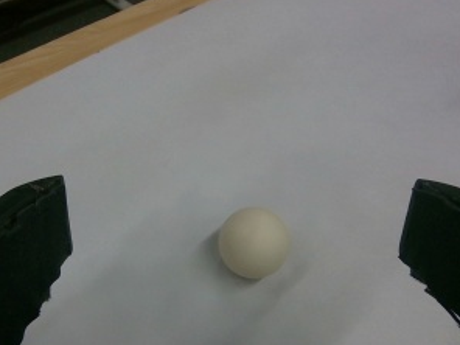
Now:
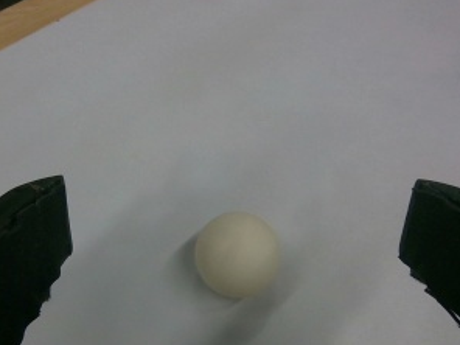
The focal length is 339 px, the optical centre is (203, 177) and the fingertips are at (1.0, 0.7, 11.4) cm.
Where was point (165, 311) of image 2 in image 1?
[191, 290]
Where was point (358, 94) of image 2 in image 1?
[360, 117]
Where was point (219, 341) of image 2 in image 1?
[238, 315]
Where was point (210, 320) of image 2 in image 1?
[229, 298]
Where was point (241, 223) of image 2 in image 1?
[257, 214]
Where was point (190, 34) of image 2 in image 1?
[211, 67]
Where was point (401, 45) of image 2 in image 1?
[399, 79]
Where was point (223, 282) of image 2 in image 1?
[242, 263]
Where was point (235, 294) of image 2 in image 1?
[252, 275]
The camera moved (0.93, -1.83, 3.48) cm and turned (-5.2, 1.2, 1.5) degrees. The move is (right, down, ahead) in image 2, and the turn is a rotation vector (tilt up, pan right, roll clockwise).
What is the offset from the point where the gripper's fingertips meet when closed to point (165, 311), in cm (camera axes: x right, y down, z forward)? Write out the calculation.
Same point in image 1: (191, 290)
Lens distortion: small
With the camera's turn undone = (191, 290) rotated by (5.2, -1.2, -1.5) degrees = (187, 257)
Shift in y = 257 - 311 = -54 px
Pixels from centre = 257 - 177 = 80 px
Depth = (focal length * move down - pixels from centre * move ahead) / shift = (339 * (-1.83) - 80 * 3.48) / (-54) = (-620.37 - 278.4) / (-54) = -898.77 / (-54) = 16.6 cm
Right of the camera = (x - centre x) * depth / focal length = (165 - 203) * 16.6 / 339 = -1.9 cm
Down from the camera = (y - centre y) * depth / focal length = (311 - 177) * 16.6 / 339 = 6.6 cm
From the fingertips = (right, down, depth) - fingertips = (-1.9, 6.6, 16.6) - (1.0, 0.7, 11.4) = (-2.9, 5.9, 5.2) cm
If I closed now, would that point be between the fingertips? no
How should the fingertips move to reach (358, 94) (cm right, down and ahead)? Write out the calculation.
Same point in image 1: (360, 117)
Lens distortion: small, but there's too little parallax to triangulate reliably
Estimated depth: about 24.3 cm
Right of the camera = (x - centre x) * depth / focal length = (358 - 203) * 24.3 / 339 = 11.1 cm
Down from the camera = (y - centre y) * depth / focal length = (94 - 177) * 24.3 / 339 = -5.9 cm
From the fingertips = (right, down, depth) - fingertips = (11.1, -5.9, 24.3) - (1.0, 0.7, 11.4) = (10.1, -6.6, 12.9) cm
If I closed now, would that point be between the fingertips? no
